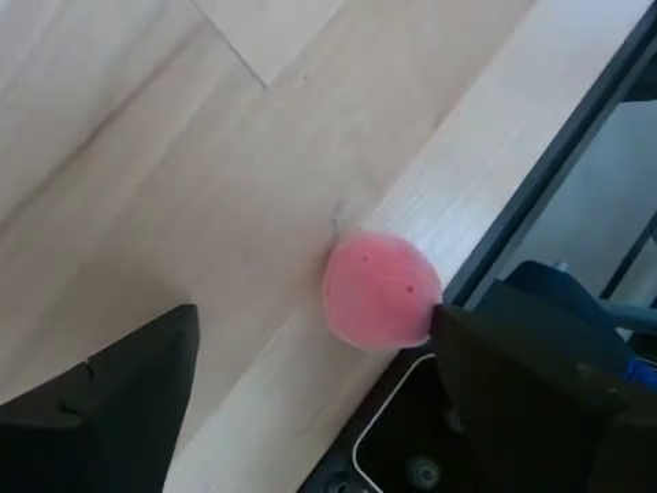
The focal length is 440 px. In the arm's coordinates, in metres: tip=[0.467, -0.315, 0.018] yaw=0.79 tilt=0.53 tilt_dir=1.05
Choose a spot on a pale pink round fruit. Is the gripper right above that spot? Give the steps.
Pale pink round fruit: at (382, 291)
Going straight down, the gripper lands at: (288, 310)
Gap right in the image ≈ 0.014 m
Gap up in the image ≈ 0.010 m
Image right, in the arm's axes = (cos(yaw), sin(yaw)) = (cos(0.79), sin(0.79)) = (0.704, 0.710)
Image up, in the arm's axes = (-sin(yaw), cos(yaw)) = (-0.710, 0.704)
Move = gap right × image right + gap up × image up = 0.014 × (0.704, 0.710) + 0.010 × (-0.710, 0.704) = (0.003, 0.017) m
Goal = tip + move = (0.467, -0.315) + (0.003, 0.017) = (0.470, -0.298) m
Distance to move = √(0.003² + 0.017²) = 0.017 m
Lined up (within 0.02 m)? 0.017 < 0.02, so yes
